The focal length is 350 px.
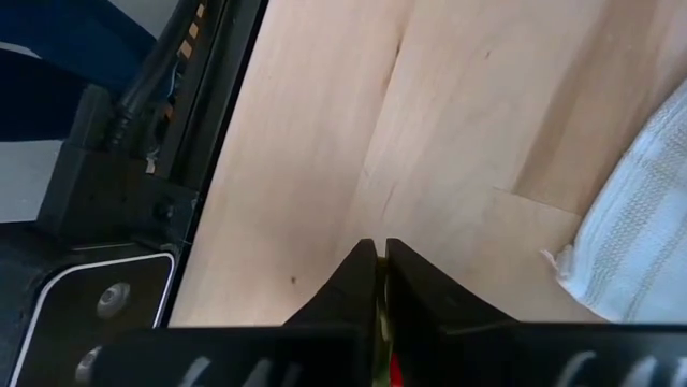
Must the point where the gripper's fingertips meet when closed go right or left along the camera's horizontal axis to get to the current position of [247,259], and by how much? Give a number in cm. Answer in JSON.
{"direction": "left", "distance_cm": 4.7}

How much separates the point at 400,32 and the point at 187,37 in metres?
0.074

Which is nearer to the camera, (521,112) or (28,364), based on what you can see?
(28,364)

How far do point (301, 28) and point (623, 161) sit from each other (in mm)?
116

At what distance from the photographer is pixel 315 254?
4.79 inches

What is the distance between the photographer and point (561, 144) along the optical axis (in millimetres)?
115

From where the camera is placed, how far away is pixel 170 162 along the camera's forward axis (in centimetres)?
12.2

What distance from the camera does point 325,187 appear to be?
12.2cm

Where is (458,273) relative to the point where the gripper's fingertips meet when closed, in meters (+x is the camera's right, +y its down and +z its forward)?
(0.026, 0.008, 0.008)

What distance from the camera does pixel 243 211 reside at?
12.4 centimetres

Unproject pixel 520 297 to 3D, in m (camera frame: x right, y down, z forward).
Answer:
(0.056, 0.034, 0.115)

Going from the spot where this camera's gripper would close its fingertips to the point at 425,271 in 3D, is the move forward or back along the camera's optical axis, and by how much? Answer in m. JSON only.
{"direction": "back", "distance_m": 0.028}

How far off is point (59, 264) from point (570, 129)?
0.147 metres

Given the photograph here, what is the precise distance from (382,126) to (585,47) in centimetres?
7.2

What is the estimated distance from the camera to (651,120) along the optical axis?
0.110 meters

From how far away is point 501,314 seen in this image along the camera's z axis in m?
0.062

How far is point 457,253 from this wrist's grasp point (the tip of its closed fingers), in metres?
0.027

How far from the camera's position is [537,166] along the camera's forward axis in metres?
0.115

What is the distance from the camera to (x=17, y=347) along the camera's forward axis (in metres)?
0.072

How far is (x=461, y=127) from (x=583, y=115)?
40 mm

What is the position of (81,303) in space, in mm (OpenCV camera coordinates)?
(-66, 26, 84)

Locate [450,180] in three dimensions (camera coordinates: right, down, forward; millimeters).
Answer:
(33, -5, 118)

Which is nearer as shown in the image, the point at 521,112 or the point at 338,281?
the point at 338,281

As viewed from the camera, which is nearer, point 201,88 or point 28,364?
point 28,364

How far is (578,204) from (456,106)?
51 mm
